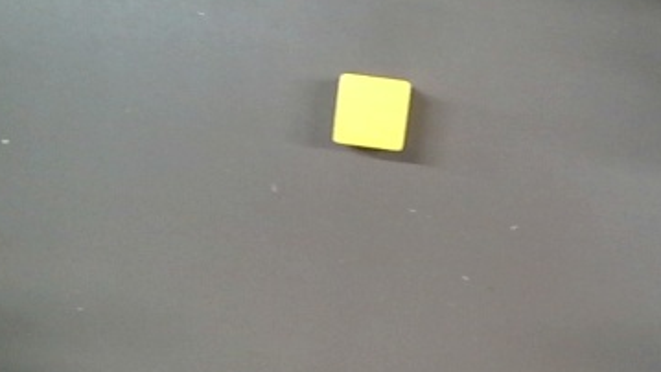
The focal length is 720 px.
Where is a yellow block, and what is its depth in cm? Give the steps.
Location: (372, 113)
Edge pixels: (334, 108), (409, 117)
Size in pixels = √((409 - 334)² + (117 - 108)²) = 76 px
True size ≈ 5.4 cm
Distance = focal length × true size / size in pixels = 720 × 5.4 / 76 = 51.2 cm
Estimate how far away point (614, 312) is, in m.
0.567
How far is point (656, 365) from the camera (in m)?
0.572
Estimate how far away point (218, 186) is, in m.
0.564
